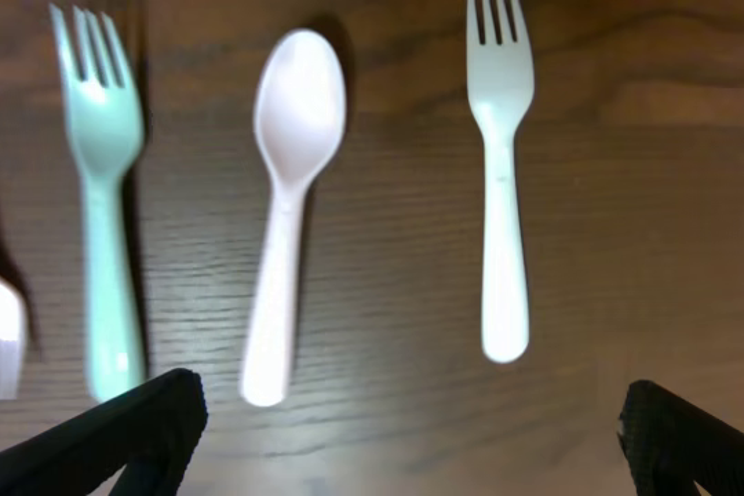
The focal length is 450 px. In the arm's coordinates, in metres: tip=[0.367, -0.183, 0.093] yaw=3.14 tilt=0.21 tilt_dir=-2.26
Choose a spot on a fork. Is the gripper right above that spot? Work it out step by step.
Fork: pixel (102, 102)
Spot straight below the gripper: (378, 264)
Offset right in the image: about -0.101 m
Offset up in the image: about 0.067 m
Image right, in the arm's axes = (cos(yaw), sin(yaw)) = (cos(3.14), sin(3.14)) = (-1.000, 0.002)
Image up, in the arm's axes = (-sin(yaw), cos(yaw)) = (-0.002, -1.000)
Move = offset right * image right + offset up * image up = -0.101 * (-1.000, 0.002) + 0.067 * (-0.002, -1.000) = (0.101, -0.067) m
Goal = tip + move = (0.367, -0.183) + (0.101, -0.067) = (0.468, -0.250) m
Length of the move = sqrt(0.101^2 + (-0.067)^2) = 0.121 m
Lined up (within 0.02 m)? 0.121 >= 0.02, so no
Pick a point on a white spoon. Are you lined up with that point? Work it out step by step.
White spoon: pixel (301, 94)
Spot straight below the gripper: (378, 264)
Offset right in the image: about -0.028 m
Offset up in the image: about 0.070 m
Image right, in the arm's axes = (cos(yaw), sin(yaw)) = (cos(3.14), sin(3.14)) = (-1.000, 0.002)
Image up, in the arm's axes = (-sin(yaw), cos(yaw)) = (-0.002, -1.000)
Move = offset right * image right + offset up * image up = -0.028 * (-1.000, 0.002) + 0.070 * (-0.002, -1.000) = (0.028, -0.070) m
Goal = tip + move = (0.367, -0.183) + (0.028, -0.070) = (0.395, -0.253) m
Length of the move = sqrt(0.028^2 + (-0.070)^2) = 0.075 m
Lined up (within 0.02 m)? 0.075 >= 0.02, so no
